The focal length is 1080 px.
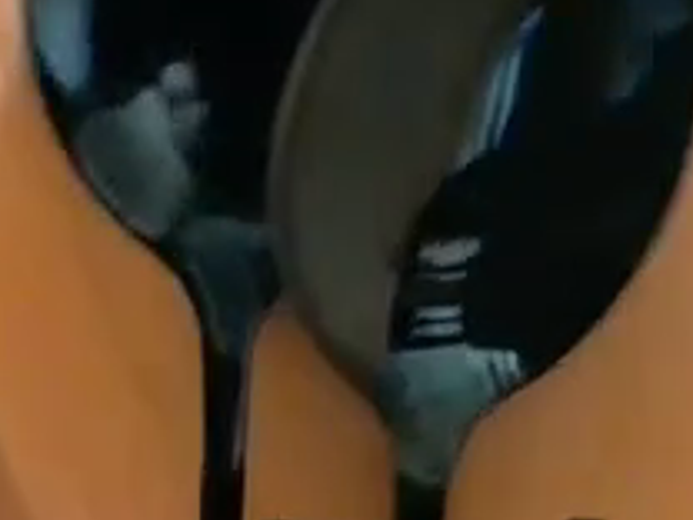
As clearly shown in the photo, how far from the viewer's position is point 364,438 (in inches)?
4.30

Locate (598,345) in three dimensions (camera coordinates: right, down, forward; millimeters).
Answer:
(26, 9, 112)

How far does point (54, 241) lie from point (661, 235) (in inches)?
2.40

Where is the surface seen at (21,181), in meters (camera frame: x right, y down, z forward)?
(-0.031, -0.007, 0.104)

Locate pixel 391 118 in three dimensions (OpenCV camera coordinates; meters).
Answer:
(0.004, -0.013, 0.103)

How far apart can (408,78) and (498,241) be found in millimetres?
18

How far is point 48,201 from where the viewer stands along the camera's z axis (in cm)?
10.5

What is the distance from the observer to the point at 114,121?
0.334 ft

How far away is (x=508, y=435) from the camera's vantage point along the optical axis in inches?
4.39

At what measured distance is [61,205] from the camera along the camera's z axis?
10.5 cm

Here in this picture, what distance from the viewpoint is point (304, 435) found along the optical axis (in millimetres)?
108

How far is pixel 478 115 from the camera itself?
105 millimetres

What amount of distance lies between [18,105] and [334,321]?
36 mm

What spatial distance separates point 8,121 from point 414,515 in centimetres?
5.6

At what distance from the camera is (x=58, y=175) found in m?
0.104

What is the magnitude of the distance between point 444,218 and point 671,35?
0.028 m

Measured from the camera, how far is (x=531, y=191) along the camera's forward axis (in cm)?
10.7
